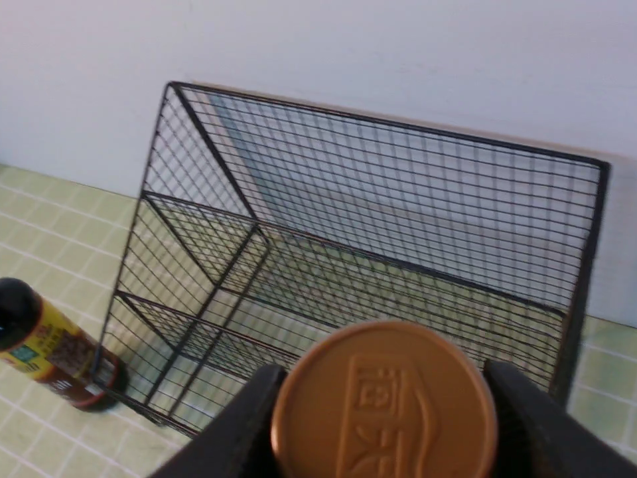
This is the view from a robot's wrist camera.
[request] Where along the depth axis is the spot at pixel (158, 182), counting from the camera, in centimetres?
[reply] Roughly 70.4 cm.
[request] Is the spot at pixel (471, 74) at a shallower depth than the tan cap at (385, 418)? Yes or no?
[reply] No.
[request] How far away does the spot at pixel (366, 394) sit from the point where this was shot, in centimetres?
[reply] Roughly 8.9 cm.
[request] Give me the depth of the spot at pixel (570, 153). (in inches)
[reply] Roughly 15.8 in.
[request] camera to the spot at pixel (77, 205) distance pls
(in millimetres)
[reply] Roughly 894 mm.
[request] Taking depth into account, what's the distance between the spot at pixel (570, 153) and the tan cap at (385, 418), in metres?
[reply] Roughly 0.363 m.
